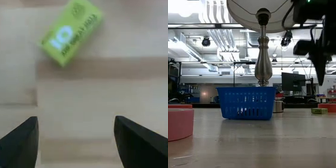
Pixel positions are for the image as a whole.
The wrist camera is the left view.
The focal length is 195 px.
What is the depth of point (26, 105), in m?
0.190
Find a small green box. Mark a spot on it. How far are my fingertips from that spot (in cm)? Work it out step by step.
Where the fingertips would meet: at (81, 128), depth ~ 10.9 cm
Small green box: at (71, 30), depth ~ 16.0 cm
Ahead = object depth - fingertip depth = 16.0 - 10.9 = 5.1 cm
Right of the fingertips ~ -0.4 cm
Down from the fingertips ~ -7.2 cm
Distance = sqrt(ahead**2 + right**2 + down**2) = sqrt(5.1**2 + (-0.4)**2 + (-7.2)**2) = 8.8 cm
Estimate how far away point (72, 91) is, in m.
0.192
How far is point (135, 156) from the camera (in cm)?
8.4
